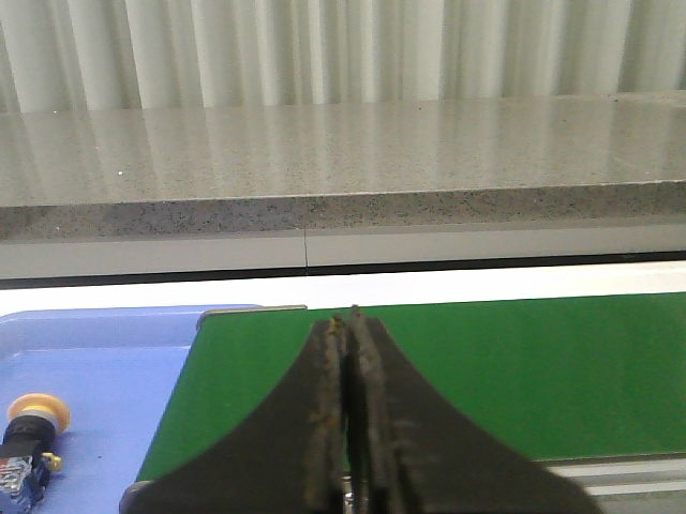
the green belt seen at x=515, y=365 observed depth: 31.4 centimeters
the blue tray seen at x=108, y=354 z-depth: 44.1 centimeters
3D dist the spot at x=334, y=437 to the spot at x=122, y=316: 42.3 centimeters
depth separation the spot at x=334, y=437 to the spot at x=535, y=447: 18.9 centimeters
deeper object, the spot at x=153, y=260 vs the spot at x=122, y=316: the spot at x=153, y=260
farther from camera (the spot at x=623, y=280 vs the spot at x=168, y=489): the spot at x=623, y=280
line length the blue tray seen at x=108, y=354 to the green belt seen at x=515, y=365: 32.2 centimeters
